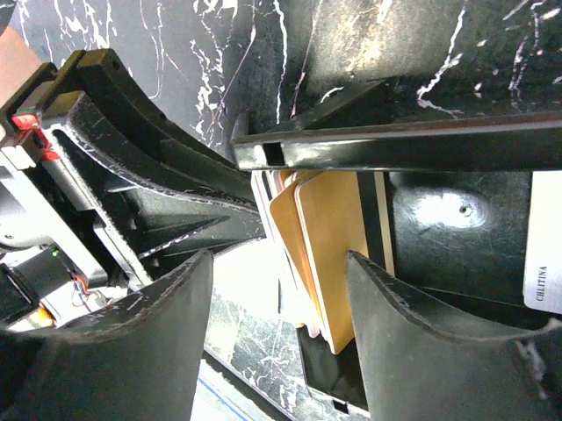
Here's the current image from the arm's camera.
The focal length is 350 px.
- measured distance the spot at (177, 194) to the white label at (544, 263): 6.2 inches
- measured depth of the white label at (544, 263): 5.4 inches
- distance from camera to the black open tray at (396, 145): 3.1 inches
